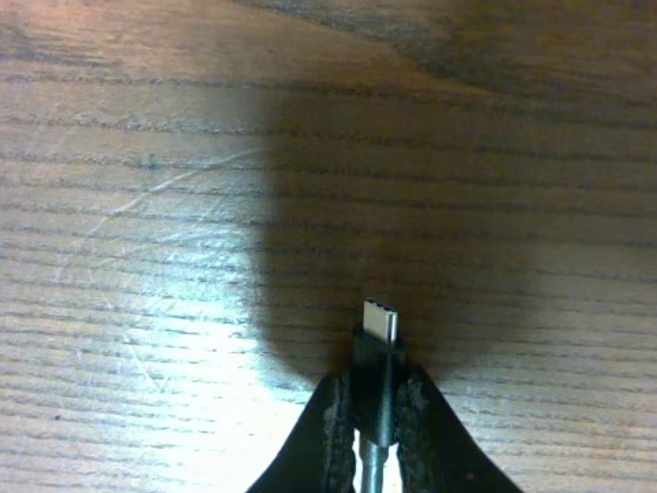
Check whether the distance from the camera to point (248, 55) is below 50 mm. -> no
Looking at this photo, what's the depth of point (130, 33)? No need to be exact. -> Maybe 77 mm.
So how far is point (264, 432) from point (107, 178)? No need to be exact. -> I get 62 mm.
